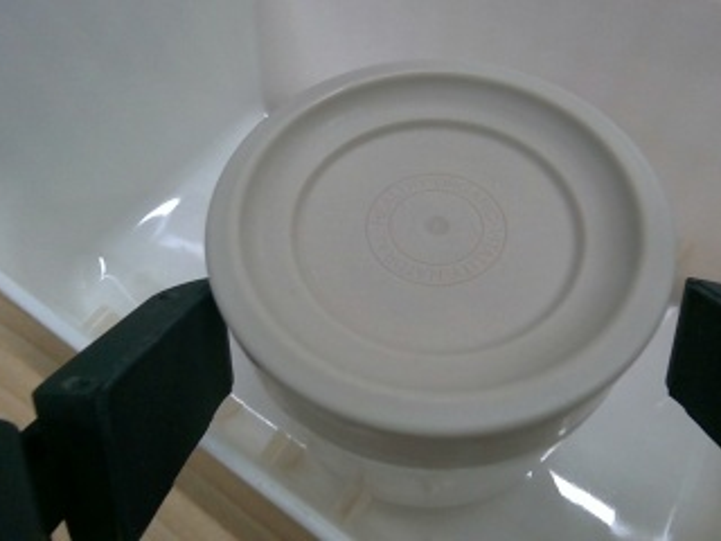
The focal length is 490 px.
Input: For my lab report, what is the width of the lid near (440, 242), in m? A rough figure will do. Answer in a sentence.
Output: I'd put it at 0.08 m.
